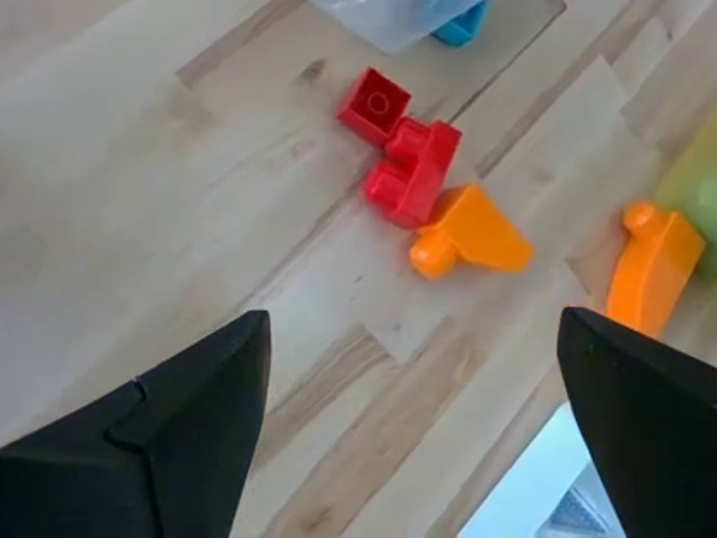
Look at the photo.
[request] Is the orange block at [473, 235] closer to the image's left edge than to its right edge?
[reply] no
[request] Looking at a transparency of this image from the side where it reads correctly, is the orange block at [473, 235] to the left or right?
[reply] right
